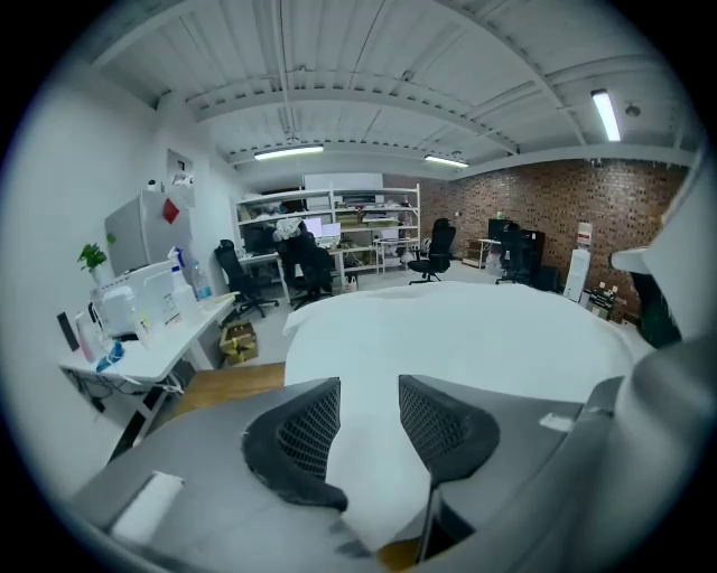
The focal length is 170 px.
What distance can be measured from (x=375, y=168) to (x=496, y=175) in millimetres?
2864

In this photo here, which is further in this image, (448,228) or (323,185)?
(323,185)

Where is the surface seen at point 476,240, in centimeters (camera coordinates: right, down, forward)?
(301.2, -132.6, 387.6)

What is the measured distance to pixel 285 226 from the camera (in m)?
1.630

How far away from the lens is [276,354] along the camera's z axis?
1.429m

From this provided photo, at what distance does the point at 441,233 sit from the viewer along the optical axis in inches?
90.93

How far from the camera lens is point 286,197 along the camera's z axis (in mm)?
2923

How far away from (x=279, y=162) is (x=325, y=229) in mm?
2031

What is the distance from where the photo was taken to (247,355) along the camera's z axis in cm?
130.7

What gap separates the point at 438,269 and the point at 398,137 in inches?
109.60

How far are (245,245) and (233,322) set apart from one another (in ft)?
5.758

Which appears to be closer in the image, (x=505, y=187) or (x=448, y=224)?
(x=448, y=224)

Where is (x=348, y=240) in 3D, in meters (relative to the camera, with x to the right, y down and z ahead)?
(-0.292, -1.071, 3.513)

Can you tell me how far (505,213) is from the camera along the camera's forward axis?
9.552 feet

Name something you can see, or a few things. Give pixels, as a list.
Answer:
- cloth (472, 335)

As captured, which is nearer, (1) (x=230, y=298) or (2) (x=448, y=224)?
(1) (x=230, y=298)

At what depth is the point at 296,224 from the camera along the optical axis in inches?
65.49

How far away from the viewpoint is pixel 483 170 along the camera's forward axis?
10.046 ft
